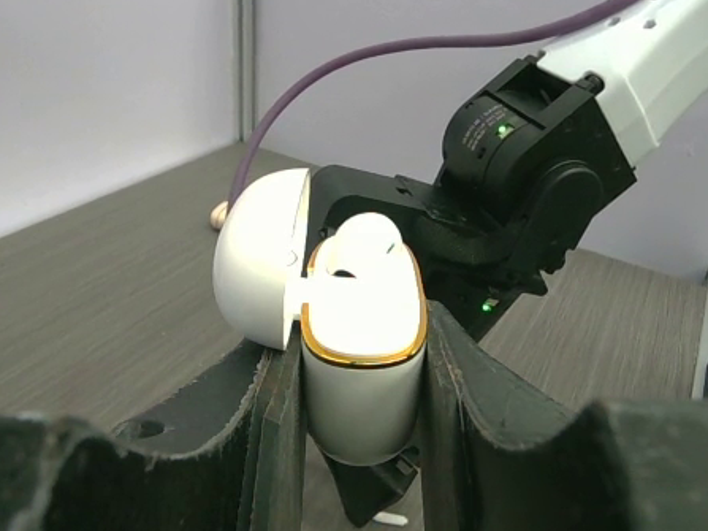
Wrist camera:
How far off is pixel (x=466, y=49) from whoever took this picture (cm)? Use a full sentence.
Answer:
The estimated depth of pixel (x=466, y=49) from the camera is 79.0 cm.
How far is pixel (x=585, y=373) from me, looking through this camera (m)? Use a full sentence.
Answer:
The z-distance from the camera to pixel (x=585, y=373) is 0.564 m.
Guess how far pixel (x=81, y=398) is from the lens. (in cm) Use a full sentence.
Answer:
The camera is separated from pixel (x=81, y=398) by 49.6 cm.
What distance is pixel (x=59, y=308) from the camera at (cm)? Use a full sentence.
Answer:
The z-distance from the camera to pixel (x=59, y=308) is 59.2 cm.
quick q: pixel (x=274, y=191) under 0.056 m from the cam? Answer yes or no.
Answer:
no
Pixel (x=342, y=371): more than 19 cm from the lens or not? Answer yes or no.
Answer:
no
